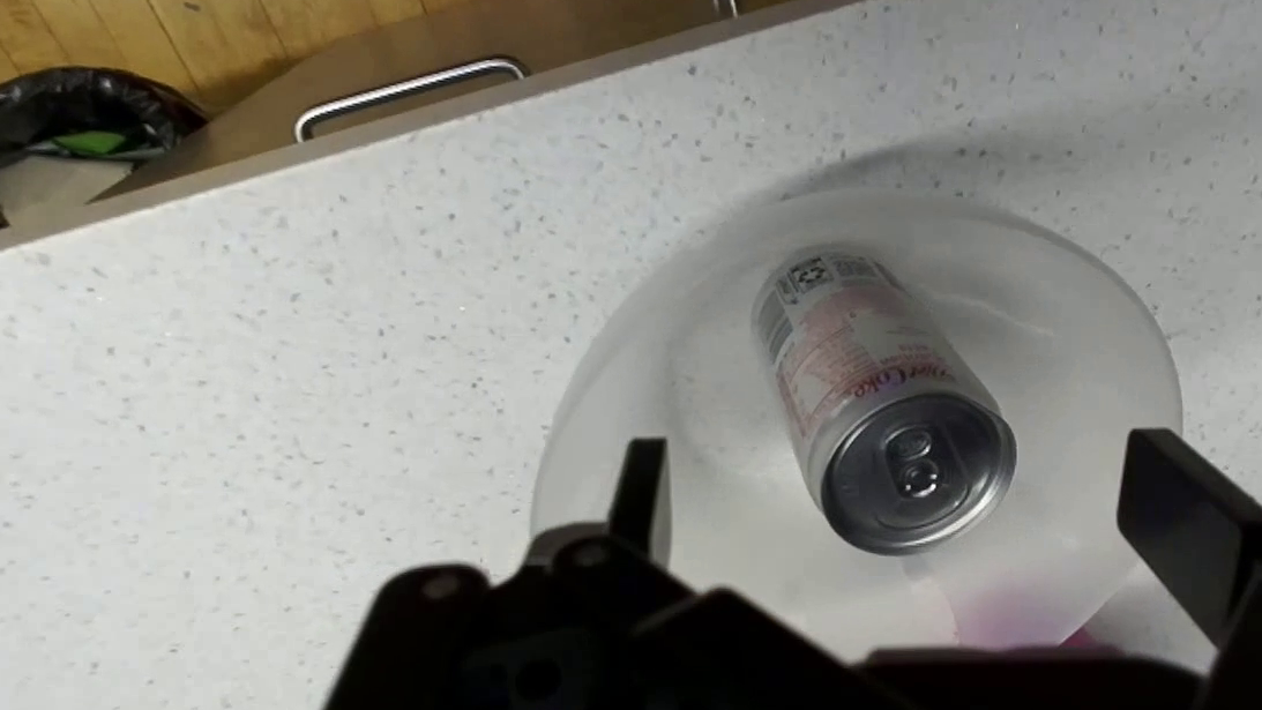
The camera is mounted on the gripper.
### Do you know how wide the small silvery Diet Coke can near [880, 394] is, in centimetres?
5.1 cm

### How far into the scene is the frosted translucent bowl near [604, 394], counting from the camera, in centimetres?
23.3 cm

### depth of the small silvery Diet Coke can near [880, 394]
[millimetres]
214 mm

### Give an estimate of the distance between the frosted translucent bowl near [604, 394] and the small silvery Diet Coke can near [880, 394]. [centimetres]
7.6 cm

